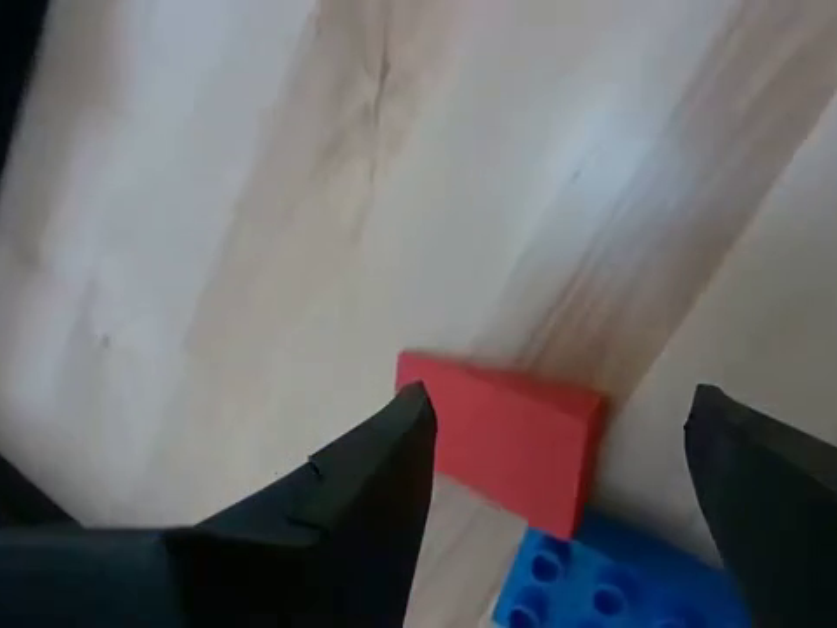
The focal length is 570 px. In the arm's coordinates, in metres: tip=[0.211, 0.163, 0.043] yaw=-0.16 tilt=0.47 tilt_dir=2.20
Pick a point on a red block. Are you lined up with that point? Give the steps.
Red block: pixel (522, 421)
Where the gripper would land: (585, 397)
Gap right in the picture ≈ -0.014 m
Gap up in the picture ≈ -0.006 m
Picture right, in the arm's axes = (cos(yaw), sin(yaw)) = (cos(-0.16), sin(-0.16)) = (0.987, -0.159)
Picture up, in the arm's axes = (-sin(yaw), cos(yaw)) = (0.159, 0.987)
Move = gap right × picture right + gap up × picture up = -0.014 × (0.987, -0.159) + (-0.006) × (0.159, 0.987) = (-0.015, -0.004) m
New position = tip + move = (0.211, 0.163) + (-0.015, -0.004) = (0.196, 0.159) m
Distance to move = √((-0.015)² + (-0.004)²) = 0.016 m
Lined up (within 0.02 m)? 0.016 < 0.02, so yes
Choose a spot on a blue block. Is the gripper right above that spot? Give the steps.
Blue block: pixel (611, 578)
Where the gripper would land: (585, 397)
Gap right in the picture ≈ 0.007 m
Gap up in the picture ≈ -0.041 m
Picture right, in the arm's axes = (cos(yaw), sin(yaw)) = (cos(-0.16), sin(-0.16)) = (0.987, -0.159)
Picture up, in the arm's axes = (-sin(yaw), cos(yaw)) = (0.159, 0.987)
Move = gap right × picture right + gap up × picture up = 0.007 × (0.987, -0.159) + (-0.041) × (0.159, 0.987) = (0.000, -0.042) m
New position = tip + move = (0.211, 0.163) + (0.000, -0.042) = (0.211, 0.121) m
Distance to move = √(0.000² + (-0.042)²) = 0.042 m
Lined up (within 0.02 m)? 0.042 ≥ 0.02, so no
